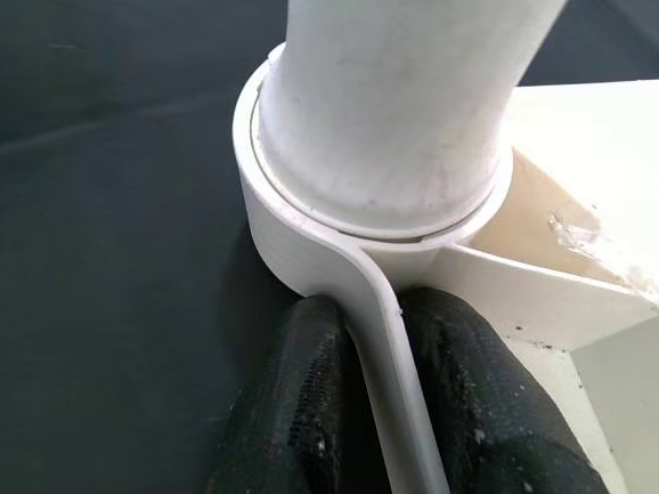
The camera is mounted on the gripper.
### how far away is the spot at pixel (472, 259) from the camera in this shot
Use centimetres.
~9.3 centimetres

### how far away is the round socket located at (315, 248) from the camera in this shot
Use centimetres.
~8.9 centimetres

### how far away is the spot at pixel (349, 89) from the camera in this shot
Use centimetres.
~7.4 centimetres

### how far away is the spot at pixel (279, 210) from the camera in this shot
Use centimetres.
~9.1 centimetres

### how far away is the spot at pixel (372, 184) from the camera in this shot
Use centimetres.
~8.1 centimetres

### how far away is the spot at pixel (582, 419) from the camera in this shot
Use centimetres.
~15.0 centimetres

